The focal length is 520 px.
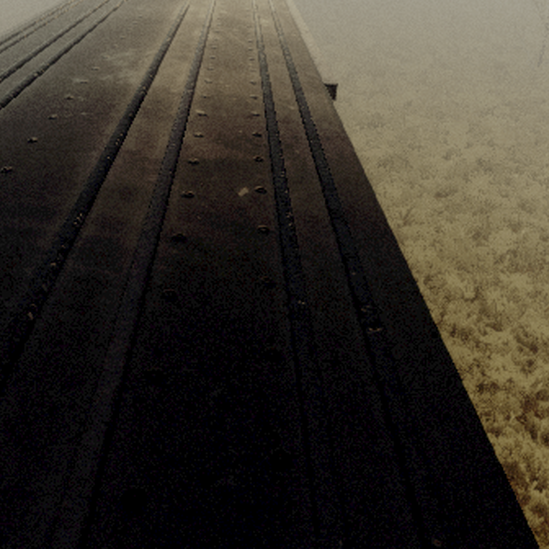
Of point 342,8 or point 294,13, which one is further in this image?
point 342,8

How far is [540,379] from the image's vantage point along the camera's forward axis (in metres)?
8.35

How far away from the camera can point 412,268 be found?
1121 centimetres

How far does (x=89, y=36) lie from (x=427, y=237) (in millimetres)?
8519

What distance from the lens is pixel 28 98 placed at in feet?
10.1

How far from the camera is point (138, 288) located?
66.4 inches

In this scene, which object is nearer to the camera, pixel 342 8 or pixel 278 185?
pixel 278 185

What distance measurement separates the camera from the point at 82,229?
1.94 metres

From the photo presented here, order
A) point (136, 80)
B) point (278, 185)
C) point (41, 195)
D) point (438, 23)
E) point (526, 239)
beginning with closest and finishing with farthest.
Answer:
point (41, 195)
point (278, 185)
point (136, 80)
point (526, 239)
point (438, 23)

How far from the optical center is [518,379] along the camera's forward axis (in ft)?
27.0

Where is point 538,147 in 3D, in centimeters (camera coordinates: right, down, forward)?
(751, -370, 1508)

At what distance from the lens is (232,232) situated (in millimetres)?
2084

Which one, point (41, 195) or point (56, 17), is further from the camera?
point (56, 17)

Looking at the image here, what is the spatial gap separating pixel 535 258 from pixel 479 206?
6.42 ft

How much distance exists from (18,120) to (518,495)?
7.50 m

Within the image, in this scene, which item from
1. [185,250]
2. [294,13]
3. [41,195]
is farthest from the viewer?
[294,13]

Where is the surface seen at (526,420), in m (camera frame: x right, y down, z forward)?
(3.64, 2.03, 8.37)

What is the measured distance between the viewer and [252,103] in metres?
3.34

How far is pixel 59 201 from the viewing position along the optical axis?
6.82 ft

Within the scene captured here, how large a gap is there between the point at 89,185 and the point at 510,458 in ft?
23.5

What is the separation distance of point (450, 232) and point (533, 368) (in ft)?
11.6

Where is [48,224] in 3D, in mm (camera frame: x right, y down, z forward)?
(-868, -196, 1943)
